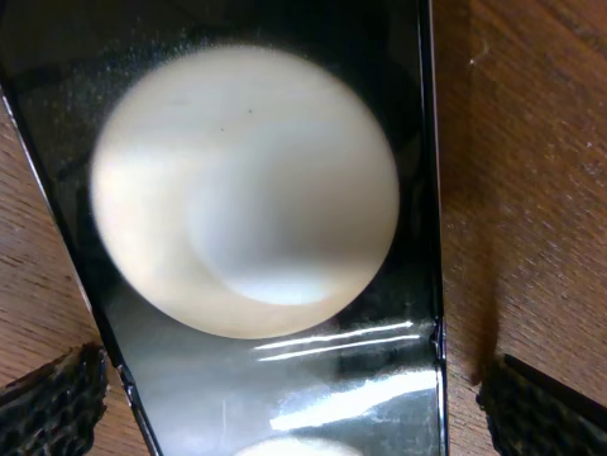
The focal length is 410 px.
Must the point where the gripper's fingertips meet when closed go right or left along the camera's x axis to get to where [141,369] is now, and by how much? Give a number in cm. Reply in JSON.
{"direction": "left", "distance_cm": 3.4}

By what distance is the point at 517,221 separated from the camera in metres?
0.085

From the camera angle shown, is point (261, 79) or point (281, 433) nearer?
point (261, 79)

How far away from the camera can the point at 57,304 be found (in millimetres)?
90

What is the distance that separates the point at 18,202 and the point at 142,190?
30mm

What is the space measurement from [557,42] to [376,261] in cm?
5.1

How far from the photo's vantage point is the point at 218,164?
0.071 meters

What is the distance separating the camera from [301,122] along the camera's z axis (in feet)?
0.229

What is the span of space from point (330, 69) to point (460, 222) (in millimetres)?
41

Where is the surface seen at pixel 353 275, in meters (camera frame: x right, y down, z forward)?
(0.010, 0.009, 0.081)

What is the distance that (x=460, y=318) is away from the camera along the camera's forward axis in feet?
0.306

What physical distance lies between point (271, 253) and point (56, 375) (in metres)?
0.047

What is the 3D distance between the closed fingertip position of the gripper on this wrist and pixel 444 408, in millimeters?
35

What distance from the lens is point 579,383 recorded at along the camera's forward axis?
0.101 m

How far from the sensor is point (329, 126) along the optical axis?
0.071 metres

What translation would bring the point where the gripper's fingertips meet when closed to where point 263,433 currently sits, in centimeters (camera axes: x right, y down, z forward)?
(-0.8, 1.4, 0.1)

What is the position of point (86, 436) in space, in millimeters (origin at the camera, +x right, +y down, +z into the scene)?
(-47, 45, 88)

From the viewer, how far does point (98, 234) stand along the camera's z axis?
0.251 ft

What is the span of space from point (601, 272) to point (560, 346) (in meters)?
0.020

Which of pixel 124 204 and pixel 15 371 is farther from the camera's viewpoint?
pixel 15 371

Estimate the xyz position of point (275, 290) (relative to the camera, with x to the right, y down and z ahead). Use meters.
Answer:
(-0.006, 0.012, 0.081)

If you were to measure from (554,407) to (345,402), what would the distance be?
0.136 feet

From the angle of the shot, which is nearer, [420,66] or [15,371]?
[420,66]

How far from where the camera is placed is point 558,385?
0.077 meters
